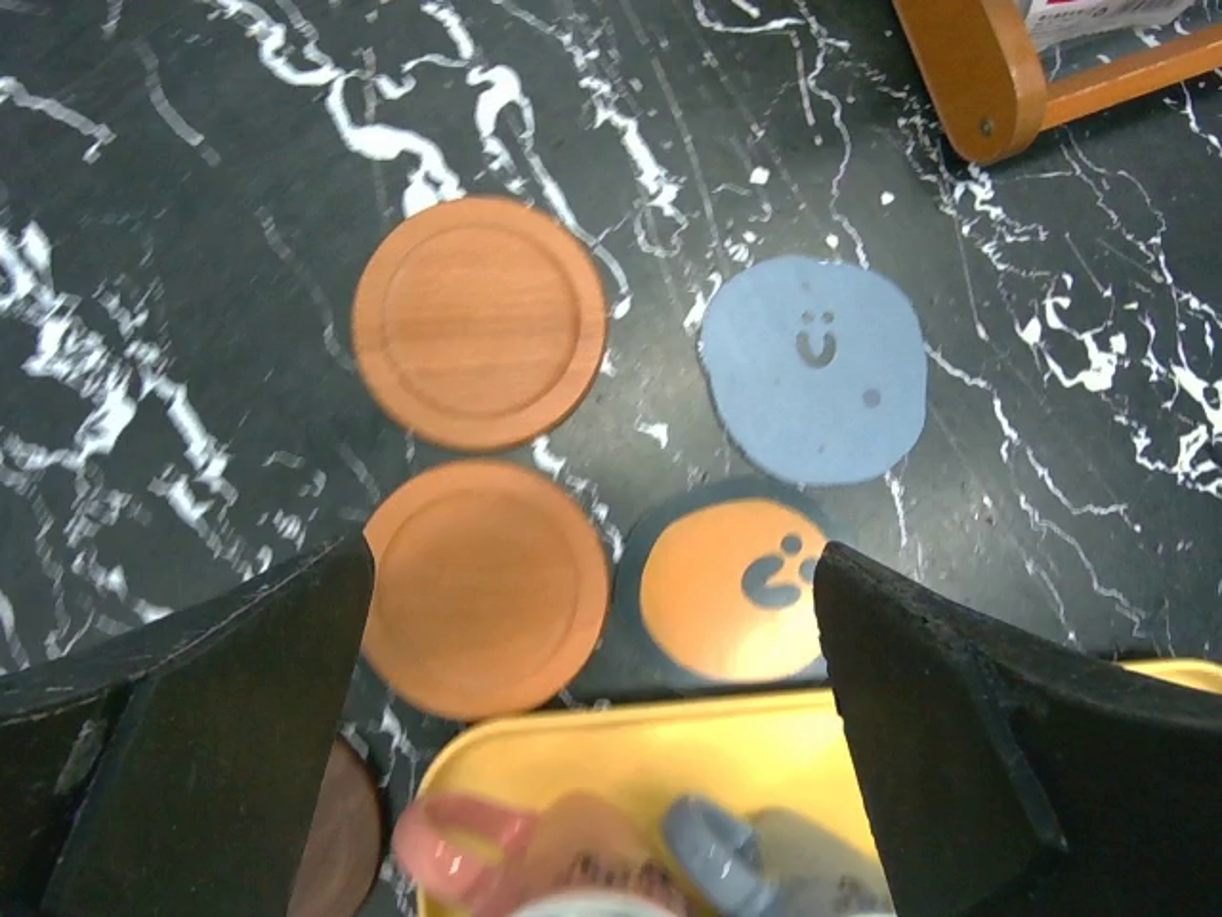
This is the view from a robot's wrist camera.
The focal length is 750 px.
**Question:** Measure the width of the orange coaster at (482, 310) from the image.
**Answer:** Approximately 8.8 cm.

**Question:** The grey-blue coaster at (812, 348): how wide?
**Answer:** Roughly 8.1 cm.

